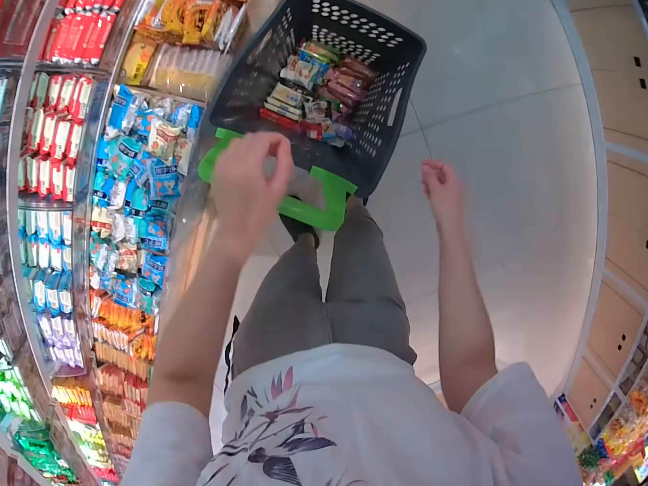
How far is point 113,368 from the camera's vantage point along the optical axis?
88.7 cm

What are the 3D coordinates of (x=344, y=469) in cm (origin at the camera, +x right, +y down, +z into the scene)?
(1.9, 16.6, 16.9)

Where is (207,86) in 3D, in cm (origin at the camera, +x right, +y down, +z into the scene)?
(-28.3, -39.8, 61.9)

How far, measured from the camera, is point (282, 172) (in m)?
0.310

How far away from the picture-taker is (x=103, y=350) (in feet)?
2.911

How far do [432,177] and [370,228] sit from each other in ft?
1.087

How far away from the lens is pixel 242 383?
37.8cm

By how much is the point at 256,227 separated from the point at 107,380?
1.177m

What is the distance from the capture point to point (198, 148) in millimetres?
650

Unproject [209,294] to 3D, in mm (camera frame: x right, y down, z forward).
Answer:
(-130, 58, 312)

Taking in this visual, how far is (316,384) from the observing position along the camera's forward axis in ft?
0.974

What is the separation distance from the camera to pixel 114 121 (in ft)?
1.773

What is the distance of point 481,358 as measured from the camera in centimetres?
33.2

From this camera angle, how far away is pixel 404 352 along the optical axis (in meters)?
0.466
